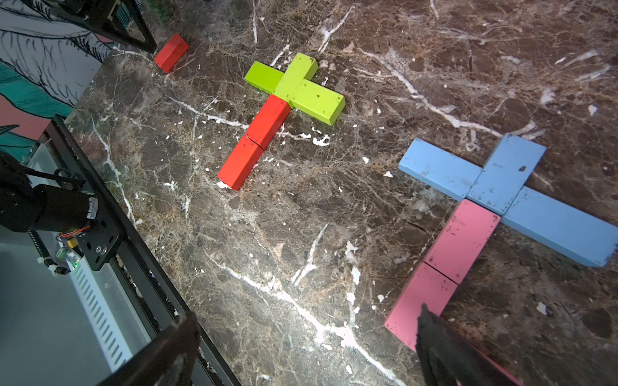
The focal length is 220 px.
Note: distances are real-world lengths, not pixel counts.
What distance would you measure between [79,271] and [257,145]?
357 mm

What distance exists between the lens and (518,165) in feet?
0.574

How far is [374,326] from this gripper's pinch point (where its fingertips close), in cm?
13.3

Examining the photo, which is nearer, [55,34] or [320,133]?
[320,133]

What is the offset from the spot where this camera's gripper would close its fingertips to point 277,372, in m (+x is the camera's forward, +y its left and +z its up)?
(0.121, 0.029, -0.112)

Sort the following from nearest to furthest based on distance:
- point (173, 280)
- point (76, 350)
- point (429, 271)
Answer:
point (429, 271) → point (173, 280) → point (76, 350)

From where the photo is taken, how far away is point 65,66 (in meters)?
0.476

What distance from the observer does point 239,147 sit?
0.278 metres

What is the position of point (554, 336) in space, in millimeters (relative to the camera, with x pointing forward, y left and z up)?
(157, -181, -94)

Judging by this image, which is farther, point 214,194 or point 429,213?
point 214,194

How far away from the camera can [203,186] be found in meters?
0.303

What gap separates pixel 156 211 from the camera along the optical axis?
32.3cm

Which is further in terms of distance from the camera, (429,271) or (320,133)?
(320,133)

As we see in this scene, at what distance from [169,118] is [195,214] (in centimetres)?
17.4

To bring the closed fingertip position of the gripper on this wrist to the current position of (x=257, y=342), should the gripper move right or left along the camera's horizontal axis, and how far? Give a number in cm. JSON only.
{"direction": "left", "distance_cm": 5.2}

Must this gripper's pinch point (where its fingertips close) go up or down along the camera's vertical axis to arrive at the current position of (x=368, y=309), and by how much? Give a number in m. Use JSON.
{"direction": "down", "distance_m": 0.045}

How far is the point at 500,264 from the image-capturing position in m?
0.177

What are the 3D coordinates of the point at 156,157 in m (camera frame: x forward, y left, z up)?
(0.349, 0.241, 0.061)

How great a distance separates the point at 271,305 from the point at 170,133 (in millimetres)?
297

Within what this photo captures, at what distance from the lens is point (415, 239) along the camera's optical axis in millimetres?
201

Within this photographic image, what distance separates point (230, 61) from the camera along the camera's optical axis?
0.339m

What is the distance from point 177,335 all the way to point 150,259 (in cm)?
28.8

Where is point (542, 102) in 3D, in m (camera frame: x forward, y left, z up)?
(0.191, -0.209, 0.079)

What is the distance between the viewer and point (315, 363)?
0.677 ft

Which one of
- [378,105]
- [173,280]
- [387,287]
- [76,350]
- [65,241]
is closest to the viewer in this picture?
[387,287]

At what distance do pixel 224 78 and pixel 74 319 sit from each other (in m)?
0.412

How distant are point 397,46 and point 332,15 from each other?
0.106m
